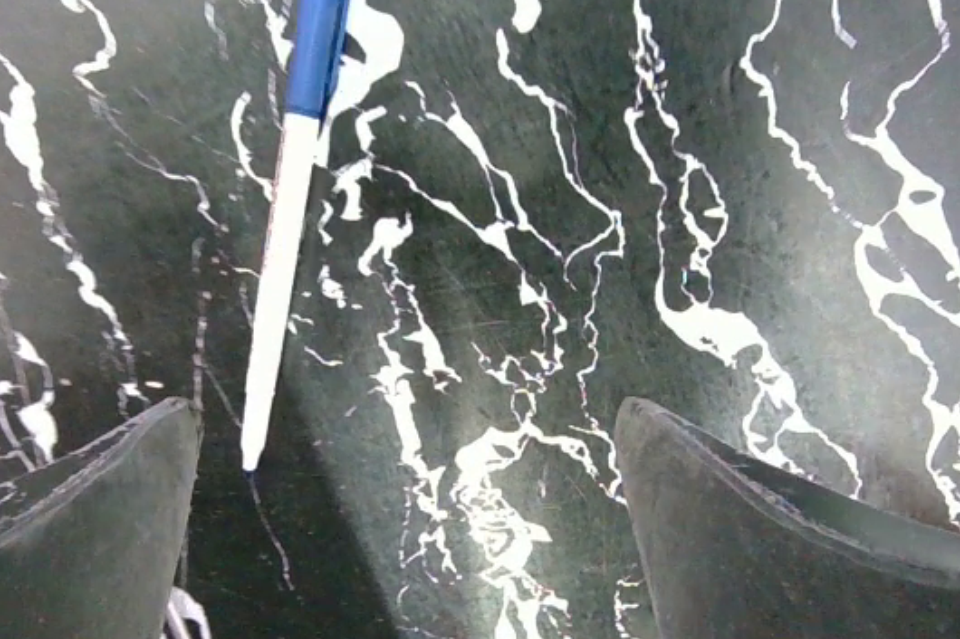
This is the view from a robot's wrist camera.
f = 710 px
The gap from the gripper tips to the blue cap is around 13 cm.
